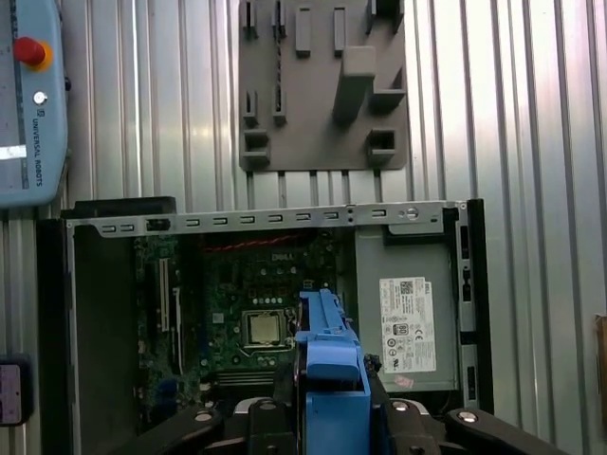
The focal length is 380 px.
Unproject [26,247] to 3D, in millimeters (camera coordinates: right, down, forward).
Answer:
(-355, 21, 475)

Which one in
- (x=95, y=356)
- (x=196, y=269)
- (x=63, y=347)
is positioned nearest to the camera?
(x=63, y=347)

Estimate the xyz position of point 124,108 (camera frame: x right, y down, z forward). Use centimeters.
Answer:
(-22.8, -15.7, 47.5)

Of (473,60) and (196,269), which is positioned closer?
(196,269)

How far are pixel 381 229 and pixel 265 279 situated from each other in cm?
19.0

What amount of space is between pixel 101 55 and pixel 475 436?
0.56 meters

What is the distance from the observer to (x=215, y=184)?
1.535ft

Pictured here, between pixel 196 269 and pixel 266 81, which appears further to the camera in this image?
pixel 266 81

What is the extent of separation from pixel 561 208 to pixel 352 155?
0.27 m

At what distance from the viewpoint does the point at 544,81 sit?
1.524ft

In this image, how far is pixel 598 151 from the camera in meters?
0.46

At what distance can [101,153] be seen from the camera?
1.554 feet

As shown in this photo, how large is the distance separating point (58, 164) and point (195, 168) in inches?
6.15

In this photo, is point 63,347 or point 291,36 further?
point 291,36

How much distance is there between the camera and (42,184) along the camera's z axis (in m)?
0.43

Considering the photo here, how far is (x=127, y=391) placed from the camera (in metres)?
0.41

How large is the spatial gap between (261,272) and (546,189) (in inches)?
14.46

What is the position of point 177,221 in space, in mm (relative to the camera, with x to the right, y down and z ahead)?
(-100, -8, 298)

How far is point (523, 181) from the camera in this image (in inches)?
18.22

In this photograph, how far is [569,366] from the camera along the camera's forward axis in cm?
45.9

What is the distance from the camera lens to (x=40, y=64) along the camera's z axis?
1.426 feet

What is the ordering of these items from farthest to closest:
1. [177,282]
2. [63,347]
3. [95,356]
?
[177,282]
[95,356]
[63,347]

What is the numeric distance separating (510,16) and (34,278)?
2.260 feet
